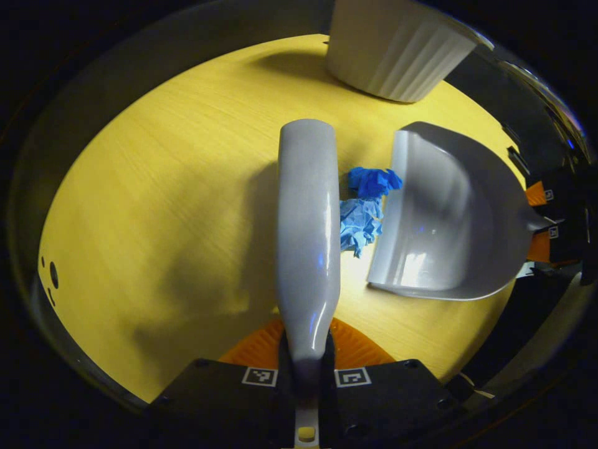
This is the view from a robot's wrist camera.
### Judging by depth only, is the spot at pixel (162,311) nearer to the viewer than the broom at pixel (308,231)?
Nope.

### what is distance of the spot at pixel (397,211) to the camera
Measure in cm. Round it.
Roughly 18 cm from the viewpoint.

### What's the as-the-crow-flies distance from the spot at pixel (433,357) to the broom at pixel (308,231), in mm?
Just about 251 mm.

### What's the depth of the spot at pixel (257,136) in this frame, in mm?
It's about 185 mm away.

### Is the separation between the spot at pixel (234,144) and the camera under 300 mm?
Yep.

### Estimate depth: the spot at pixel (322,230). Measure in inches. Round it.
The depth is 4 in.

